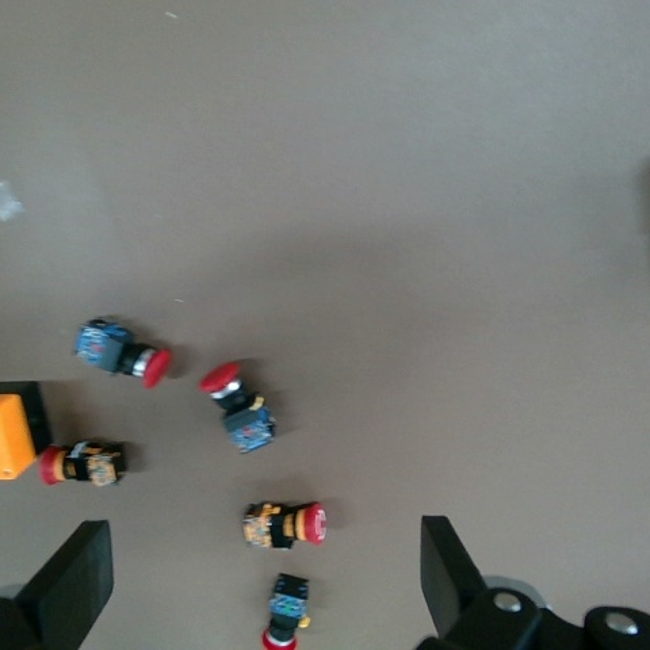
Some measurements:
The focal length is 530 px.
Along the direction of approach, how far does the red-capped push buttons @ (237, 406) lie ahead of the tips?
30.8 centimeters
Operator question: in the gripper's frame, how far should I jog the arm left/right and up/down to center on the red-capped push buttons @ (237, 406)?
left by 4.8 centimeters; down by 3.3 centimeters
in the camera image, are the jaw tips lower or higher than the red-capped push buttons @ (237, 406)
lower
